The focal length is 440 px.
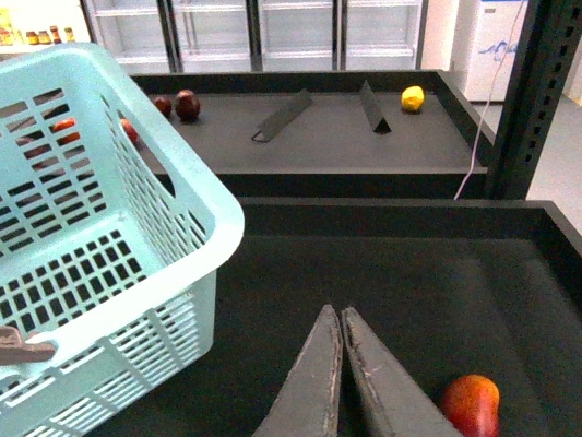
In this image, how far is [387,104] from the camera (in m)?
1.38

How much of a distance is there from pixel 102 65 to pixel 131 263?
0.658 ft

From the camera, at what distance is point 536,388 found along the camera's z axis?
53.4cm

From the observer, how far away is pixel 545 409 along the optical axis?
50.9 cm

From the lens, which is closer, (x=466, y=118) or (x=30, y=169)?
(x=30, y=169)

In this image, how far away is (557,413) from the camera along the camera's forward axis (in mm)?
503

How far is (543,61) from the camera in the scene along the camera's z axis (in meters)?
0.66

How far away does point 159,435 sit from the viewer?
0.50m

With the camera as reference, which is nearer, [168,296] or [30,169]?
[168,296]

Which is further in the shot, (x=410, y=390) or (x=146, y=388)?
(x=146, y=388)

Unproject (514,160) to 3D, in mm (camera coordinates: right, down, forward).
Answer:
(392, -102, 749)

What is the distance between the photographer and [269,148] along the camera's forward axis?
112.2 cm

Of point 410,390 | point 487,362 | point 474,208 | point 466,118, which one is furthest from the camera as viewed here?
point 466,118

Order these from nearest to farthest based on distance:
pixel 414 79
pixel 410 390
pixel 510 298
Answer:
pixel 410 390
pixel 510 298
pixel 414 79

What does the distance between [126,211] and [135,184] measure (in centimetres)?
10.6

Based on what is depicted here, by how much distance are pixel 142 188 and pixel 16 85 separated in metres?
0.14

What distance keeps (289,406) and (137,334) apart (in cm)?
23.2

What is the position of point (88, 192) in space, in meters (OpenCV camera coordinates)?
(-0.210, -0.027, 0.455)

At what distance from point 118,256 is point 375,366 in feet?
1.39

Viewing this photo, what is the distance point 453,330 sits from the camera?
620mm

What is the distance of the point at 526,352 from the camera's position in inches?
22.93

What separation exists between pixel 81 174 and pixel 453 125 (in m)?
1.05

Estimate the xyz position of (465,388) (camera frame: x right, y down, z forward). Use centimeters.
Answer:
(19.8, 19.2, 48.2)
